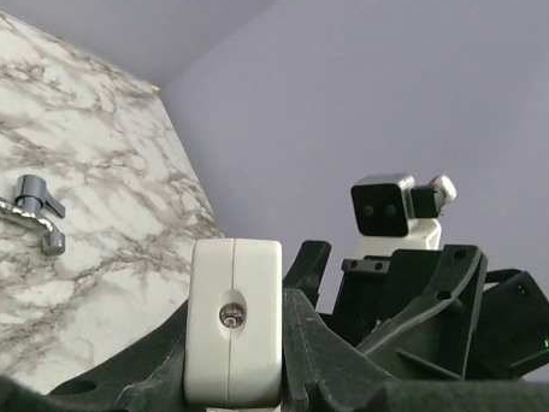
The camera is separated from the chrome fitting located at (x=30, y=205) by 19.0 in.
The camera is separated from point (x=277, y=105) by 36.1 in.
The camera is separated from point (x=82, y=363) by 18.0 in.
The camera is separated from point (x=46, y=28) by 28.8 in.
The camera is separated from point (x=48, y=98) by 25.4 in.
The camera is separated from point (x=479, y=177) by 30.3 in.
